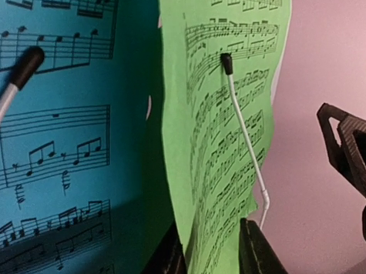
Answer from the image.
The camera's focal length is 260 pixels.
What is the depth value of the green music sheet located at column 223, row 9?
Roughly 13.8 centimeters.
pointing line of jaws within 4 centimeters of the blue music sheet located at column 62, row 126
no
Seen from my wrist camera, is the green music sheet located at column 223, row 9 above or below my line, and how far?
A correction of 7.2 centimeters up.
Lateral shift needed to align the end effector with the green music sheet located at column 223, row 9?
Best guess: 0.5 centimeters to the right.
